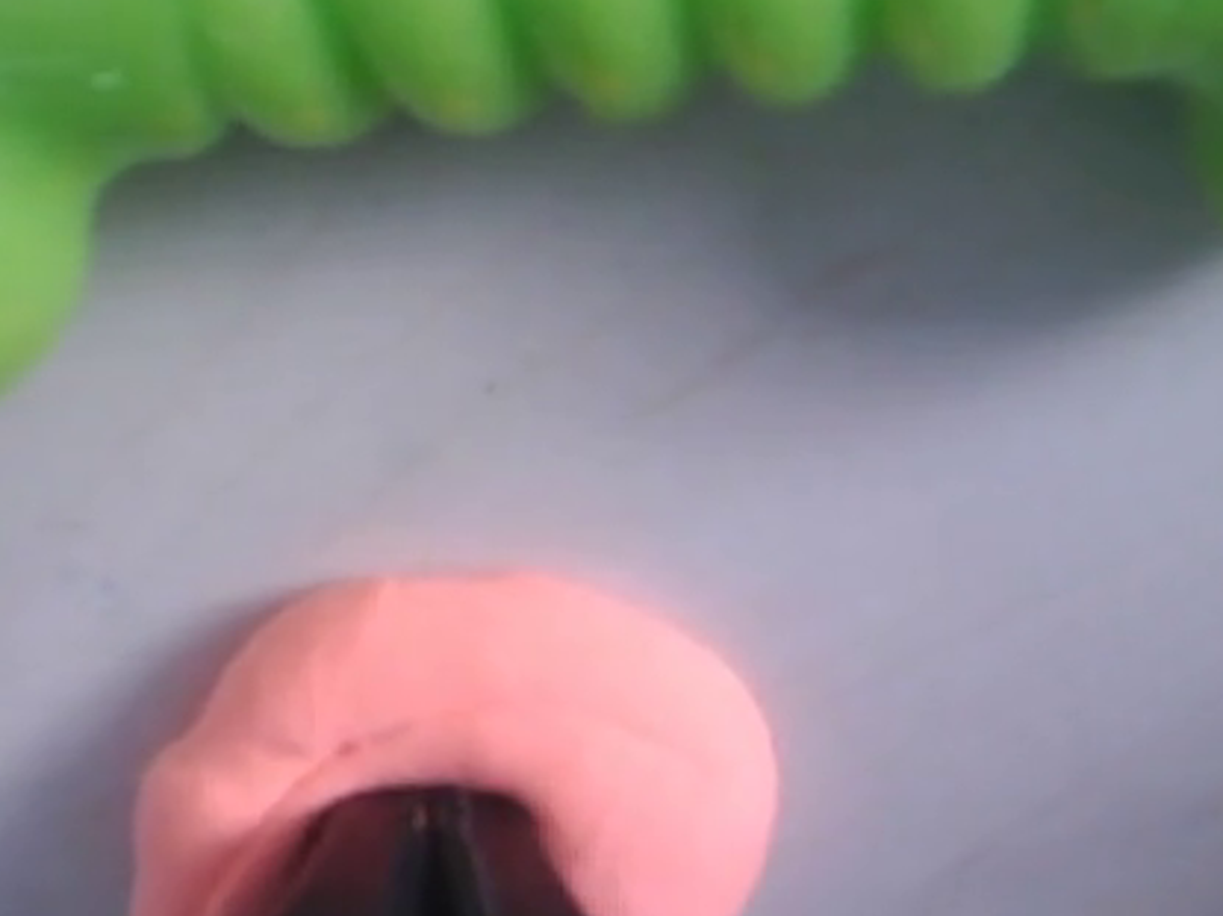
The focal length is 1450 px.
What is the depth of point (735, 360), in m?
0.10
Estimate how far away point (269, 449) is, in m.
0.10
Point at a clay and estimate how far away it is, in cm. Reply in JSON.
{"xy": [629, 746], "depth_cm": 10.2}
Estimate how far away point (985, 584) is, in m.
0.10
